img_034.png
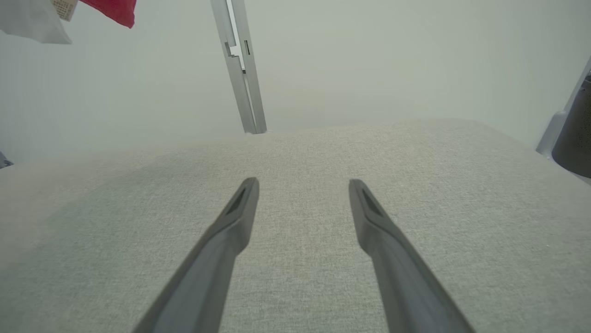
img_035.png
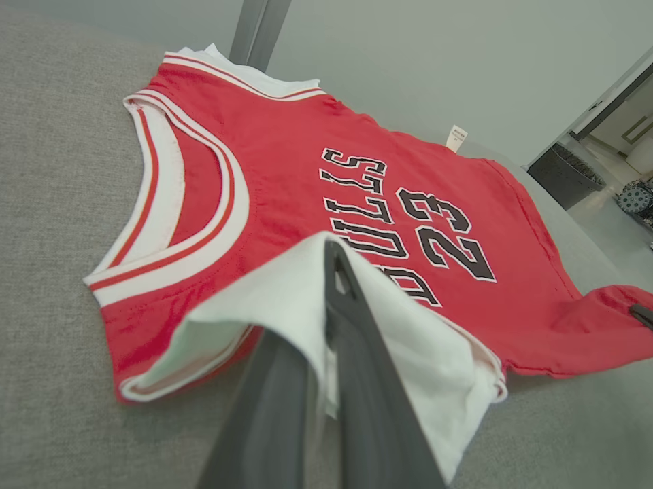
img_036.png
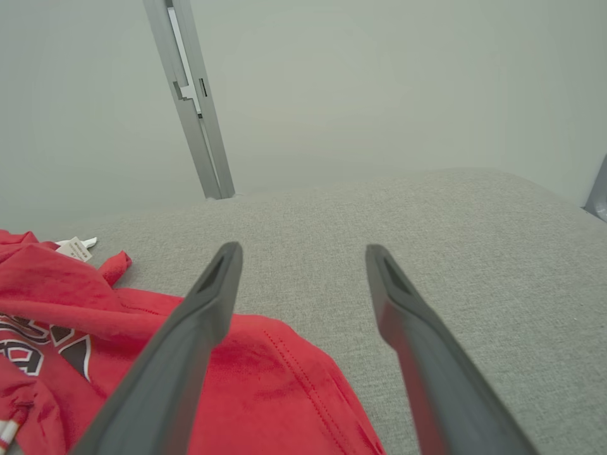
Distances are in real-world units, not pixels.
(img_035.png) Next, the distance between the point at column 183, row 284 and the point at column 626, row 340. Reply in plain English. Looks like 32.0 centimetres.
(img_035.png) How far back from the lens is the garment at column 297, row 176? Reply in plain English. It's about 24.7 centimetres away.
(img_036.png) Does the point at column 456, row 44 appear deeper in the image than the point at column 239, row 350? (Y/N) Y
